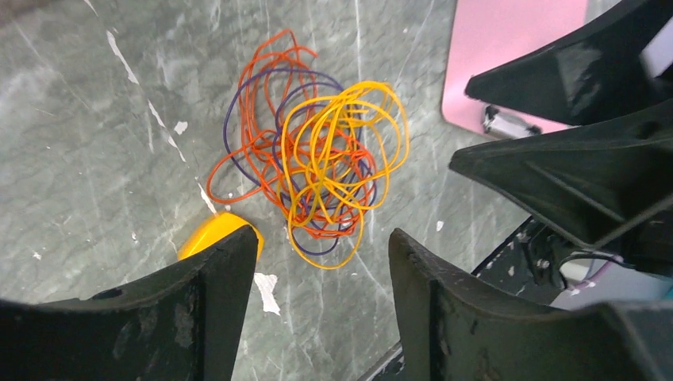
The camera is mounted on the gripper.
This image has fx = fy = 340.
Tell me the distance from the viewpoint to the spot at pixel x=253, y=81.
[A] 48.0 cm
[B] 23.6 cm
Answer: B
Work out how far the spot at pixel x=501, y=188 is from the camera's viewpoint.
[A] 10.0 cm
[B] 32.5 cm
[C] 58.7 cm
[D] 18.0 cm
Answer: D
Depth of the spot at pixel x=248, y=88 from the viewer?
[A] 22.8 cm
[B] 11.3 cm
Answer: A
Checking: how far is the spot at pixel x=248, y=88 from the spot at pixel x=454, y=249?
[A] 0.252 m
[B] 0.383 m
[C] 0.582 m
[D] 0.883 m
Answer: A
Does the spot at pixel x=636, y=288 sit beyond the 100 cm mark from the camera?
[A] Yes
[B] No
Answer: B
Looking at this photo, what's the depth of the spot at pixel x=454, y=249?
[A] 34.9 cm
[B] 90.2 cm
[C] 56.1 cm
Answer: A
